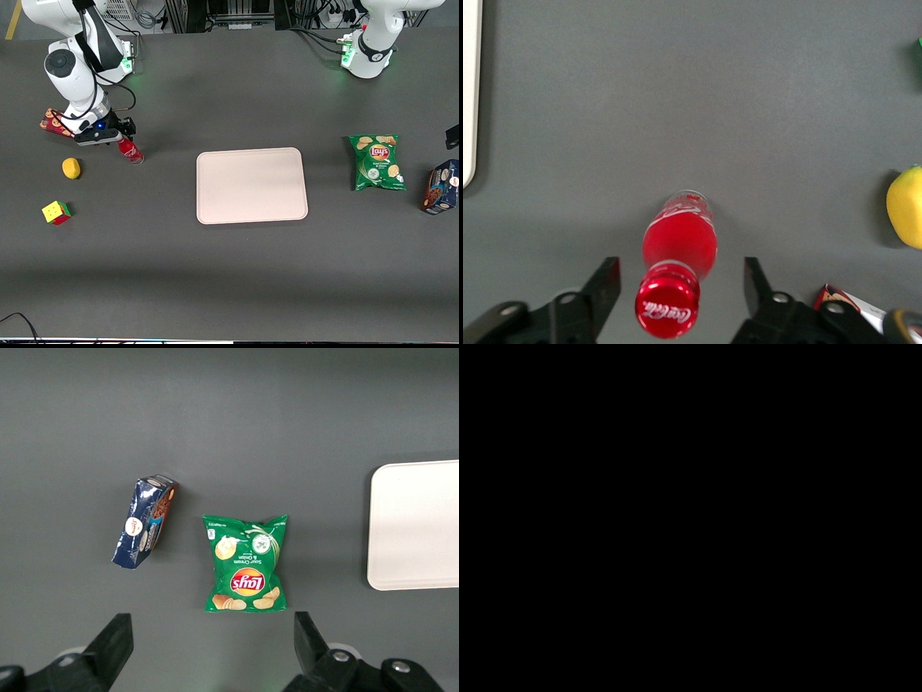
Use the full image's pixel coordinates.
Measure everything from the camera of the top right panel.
The fingertips would draw level with the bottle located at (679, 244) after a forward move of 1 centimeter.
In gripper coordinates, the vertical delta from the gripper's pointing axis to the bottle located at (679, 244) is 1 centimeter up.
